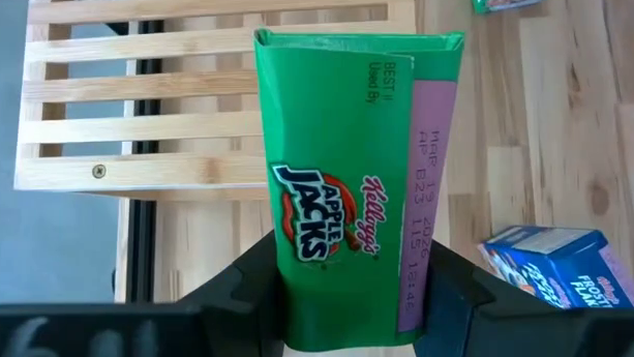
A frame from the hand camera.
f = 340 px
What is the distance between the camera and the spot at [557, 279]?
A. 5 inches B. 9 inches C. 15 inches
B
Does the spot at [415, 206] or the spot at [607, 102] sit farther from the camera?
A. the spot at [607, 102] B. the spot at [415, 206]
A
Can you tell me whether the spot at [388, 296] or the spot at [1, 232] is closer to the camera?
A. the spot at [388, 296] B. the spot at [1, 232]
A
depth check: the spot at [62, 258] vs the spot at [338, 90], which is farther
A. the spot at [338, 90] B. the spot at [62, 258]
B
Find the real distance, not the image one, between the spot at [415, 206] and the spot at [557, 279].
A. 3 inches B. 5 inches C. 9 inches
C
